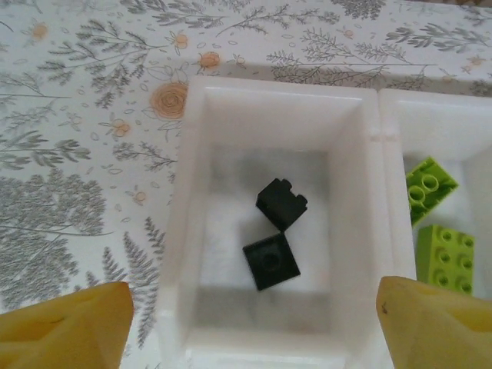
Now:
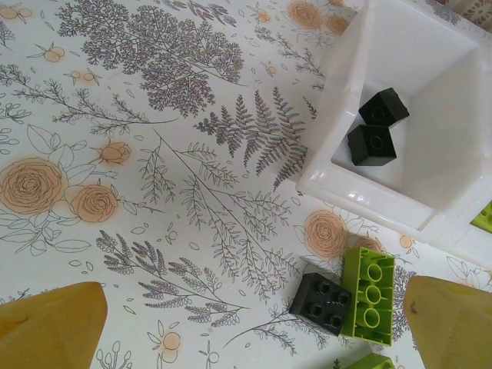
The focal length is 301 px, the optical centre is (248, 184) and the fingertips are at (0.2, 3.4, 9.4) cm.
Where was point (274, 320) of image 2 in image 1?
out of view
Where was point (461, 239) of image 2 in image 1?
out of view
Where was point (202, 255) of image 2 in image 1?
out of view
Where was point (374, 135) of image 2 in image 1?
[267, 251]
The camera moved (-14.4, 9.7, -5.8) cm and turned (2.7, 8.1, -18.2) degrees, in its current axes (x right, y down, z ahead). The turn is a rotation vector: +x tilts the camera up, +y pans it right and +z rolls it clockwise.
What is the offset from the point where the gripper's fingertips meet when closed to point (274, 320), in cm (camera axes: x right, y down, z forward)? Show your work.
Match in image 1: out of view, so can't triangulate
Estimated depth ≈ 21.2 cm
Right of the camera = (x − centre x) × depth ÷ focal length = (274 − 248) × 21.2 ÷ 301 = 1.8 cm
Down from the camera = (y − centre y) × depth ÷ focal length = (320 − 184) × 21.2 ÷ 301 = 9.6 cm
From the fingertips = (right, down, depth) − fingertips = (1.8, 9.6, 21.2) − (0.2, 3.4, 9.4) = (1.6, 6.2, 11.8) cm
Between the fingers? no
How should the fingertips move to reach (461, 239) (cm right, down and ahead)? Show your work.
Match in image 1: out of view, so can't triangulate
Estimated depth ≈ 23.4 cm
Right of the camera ≈ 16.8 cm
Down from the camera ≈ 4.3 cm
From the fingertips = (right, down, depth) − fingertips = (16.8, 4.3, 23.4) − (0.2, 3.4, 9.4) = (16.6, 0.9, 14.0) cm
Between the fingers? no
